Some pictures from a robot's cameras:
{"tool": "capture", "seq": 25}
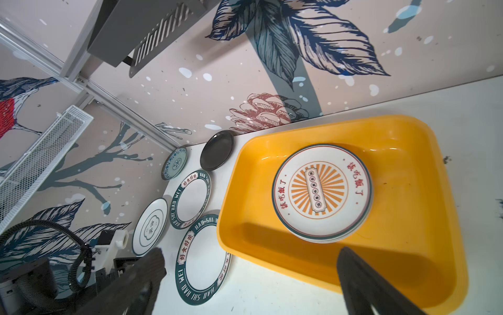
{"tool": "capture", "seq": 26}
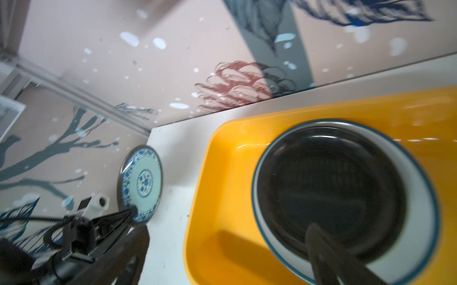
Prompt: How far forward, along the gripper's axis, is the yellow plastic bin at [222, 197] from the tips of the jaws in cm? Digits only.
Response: 17.6

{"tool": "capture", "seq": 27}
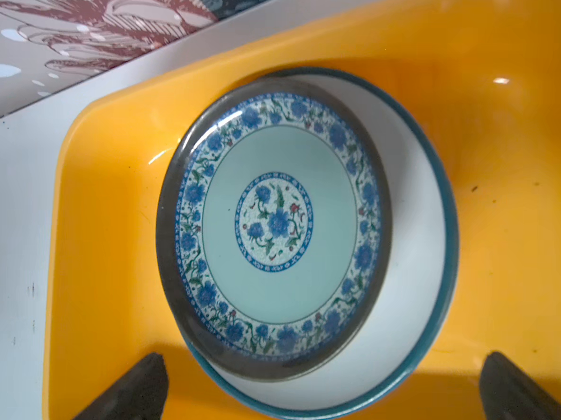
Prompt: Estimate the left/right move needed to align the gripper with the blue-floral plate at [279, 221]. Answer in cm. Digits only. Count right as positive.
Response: -2.5

